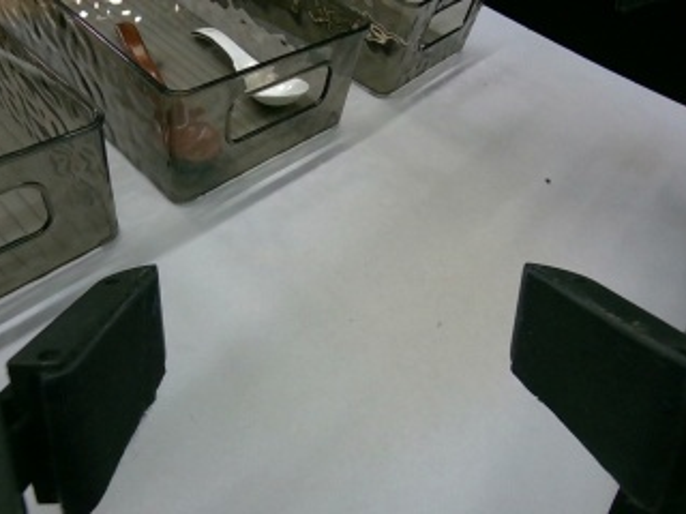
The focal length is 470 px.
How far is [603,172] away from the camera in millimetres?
395

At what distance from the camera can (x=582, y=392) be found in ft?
0.263

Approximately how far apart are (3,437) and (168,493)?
0.481ft

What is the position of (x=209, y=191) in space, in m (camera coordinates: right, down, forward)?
(-0.082, -0.040, 0.279)

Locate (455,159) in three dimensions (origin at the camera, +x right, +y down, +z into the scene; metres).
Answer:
(0.084, -0.074, 0.359)

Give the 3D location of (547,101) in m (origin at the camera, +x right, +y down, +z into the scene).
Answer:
(0.189, -0.145, 0.449)

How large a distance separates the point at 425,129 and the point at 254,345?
0.765 ft

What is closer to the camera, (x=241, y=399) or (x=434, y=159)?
(x=241, y=399)

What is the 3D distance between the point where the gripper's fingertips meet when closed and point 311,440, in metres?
0.118

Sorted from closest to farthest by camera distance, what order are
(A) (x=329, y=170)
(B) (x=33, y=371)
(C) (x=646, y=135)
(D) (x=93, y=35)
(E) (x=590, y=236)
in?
(B) (x=33, y=371) → (D) (x=93, y=35) → (A) (x=329, y=170) → (E) (x=590, y=236) → (C) (x=646, y=135)

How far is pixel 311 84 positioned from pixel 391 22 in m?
0.082

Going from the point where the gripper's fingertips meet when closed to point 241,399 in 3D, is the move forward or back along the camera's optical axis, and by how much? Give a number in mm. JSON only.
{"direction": "forward", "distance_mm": 94}

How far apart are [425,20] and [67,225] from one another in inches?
11.43

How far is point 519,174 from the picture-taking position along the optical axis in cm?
36.6

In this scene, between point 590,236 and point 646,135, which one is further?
point 646,135

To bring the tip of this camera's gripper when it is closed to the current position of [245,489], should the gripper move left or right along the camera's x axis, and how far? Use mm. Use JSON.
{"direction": "left", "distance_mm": 39}

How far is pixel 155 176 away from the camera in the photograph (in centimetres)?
26.5

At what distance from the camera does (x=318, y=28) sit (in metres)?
0.322

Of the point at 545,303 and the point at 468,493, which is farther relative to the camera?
the point at 468,493

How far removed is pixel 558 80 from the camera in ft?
1.583

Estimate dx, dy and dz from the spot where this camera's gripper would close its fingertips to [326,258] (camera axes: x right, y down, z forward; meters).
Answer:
(-0.009, -0.007, 0.157)

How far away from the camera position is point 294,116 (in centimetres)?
29.7

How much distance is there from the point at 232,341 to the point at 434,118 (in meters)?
0.258

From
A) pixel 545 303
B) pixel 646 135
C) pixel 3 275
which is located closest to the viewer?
pixel 545 303

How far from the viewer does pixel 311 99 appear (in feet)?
1.056

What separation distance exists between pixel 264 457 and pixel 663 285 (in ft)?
0.933

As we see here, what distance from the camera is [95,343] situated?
0.069 m
